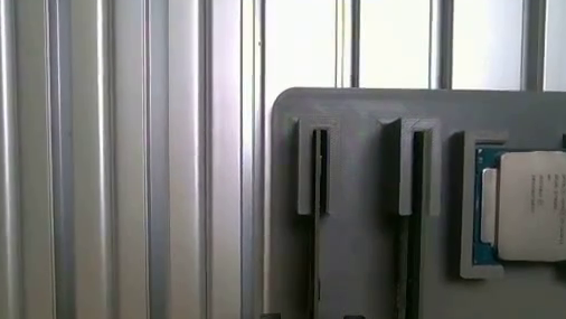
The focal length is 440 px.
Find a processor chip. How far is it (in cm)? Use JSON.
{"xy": [546, 188], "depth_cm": 16.6}
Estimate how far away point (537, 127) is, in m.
0.18
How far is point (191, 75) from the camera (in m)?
0.18
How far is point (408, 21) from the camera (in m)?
0.18
